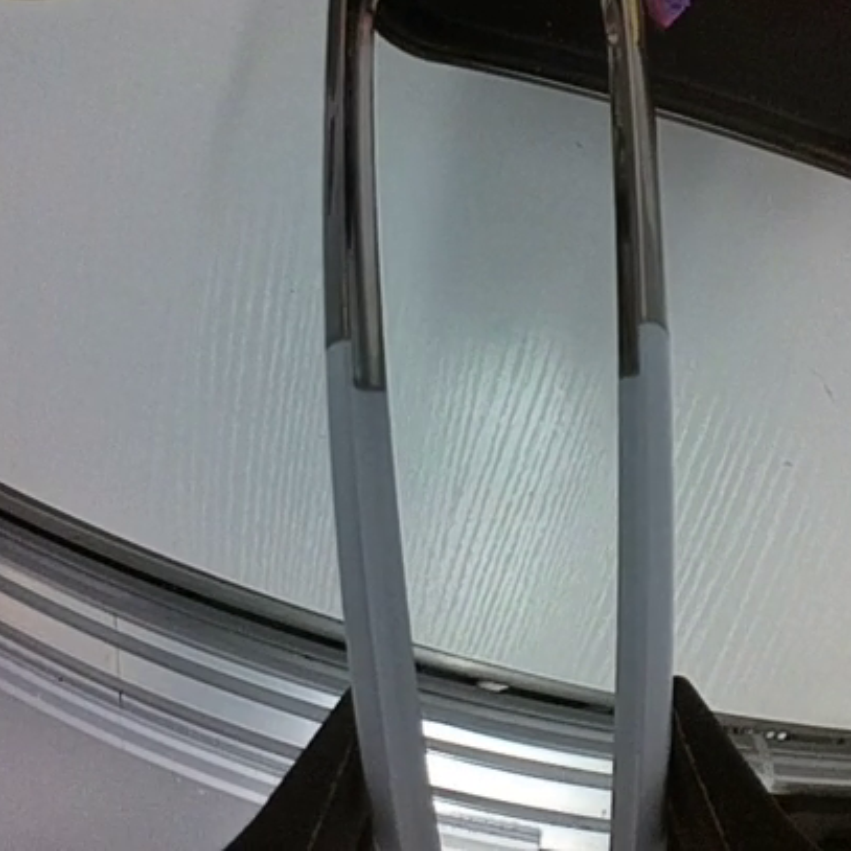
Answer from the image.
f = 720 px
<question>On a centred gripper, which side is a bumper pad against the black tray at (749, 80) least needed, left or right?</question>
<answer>left</answer>
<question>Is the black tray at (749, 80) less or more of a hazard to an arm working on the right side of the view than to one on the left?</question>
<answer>more</answer>
